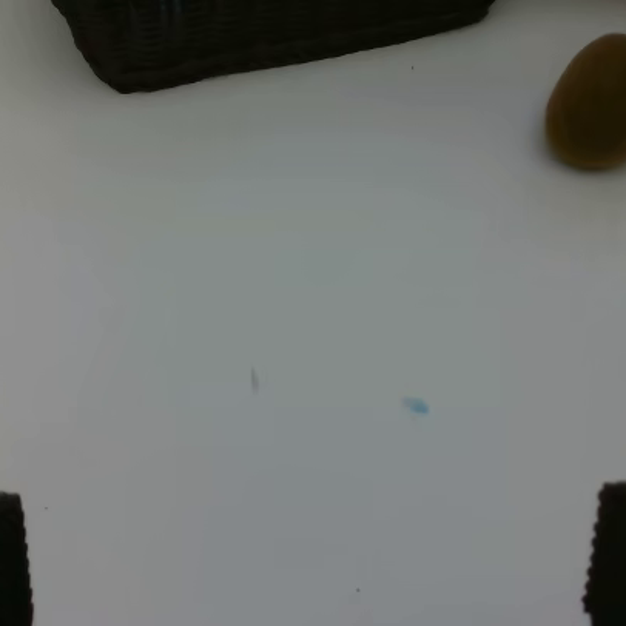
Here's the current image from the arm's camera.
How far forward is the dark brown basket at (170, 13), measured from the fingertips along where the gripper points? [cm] 39
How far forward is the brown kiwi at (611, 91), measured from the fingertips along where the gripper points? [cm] 36
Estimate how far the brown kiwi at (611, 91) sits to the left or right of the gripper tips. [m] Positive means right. +0.16
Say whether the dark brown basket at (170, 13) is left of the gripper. Yes
